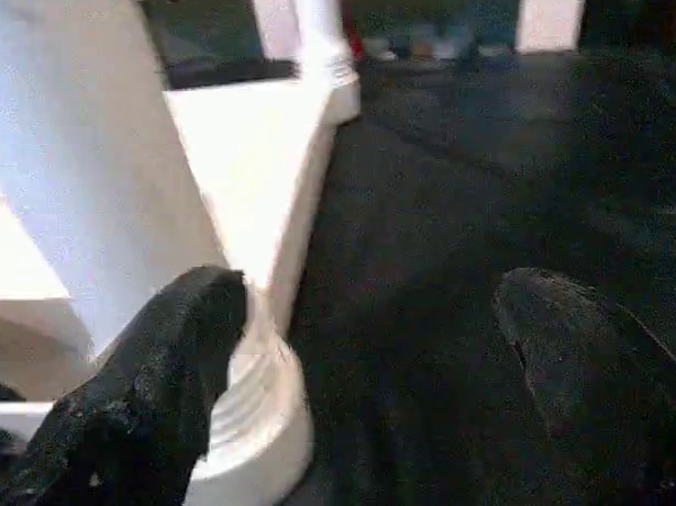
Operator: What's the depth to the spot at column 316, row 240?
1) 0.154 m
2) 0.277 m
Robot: 2)
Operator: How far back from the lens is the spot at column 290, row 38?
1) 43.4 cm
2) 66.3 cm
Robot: 2)
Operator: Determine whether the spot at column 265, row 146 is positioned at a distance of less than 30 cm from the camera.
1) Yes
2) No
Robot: 2)
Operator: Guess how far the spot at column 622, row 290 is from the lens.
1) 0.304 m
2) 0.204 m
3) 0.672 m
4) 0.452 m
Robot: 2)
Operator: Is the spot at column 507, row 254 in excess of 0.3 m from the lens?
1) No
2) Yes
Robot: 1)
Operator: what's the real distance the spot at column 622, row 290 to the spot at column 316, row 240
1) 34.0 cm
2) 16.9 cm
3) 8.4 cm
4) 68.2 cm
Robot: 2)
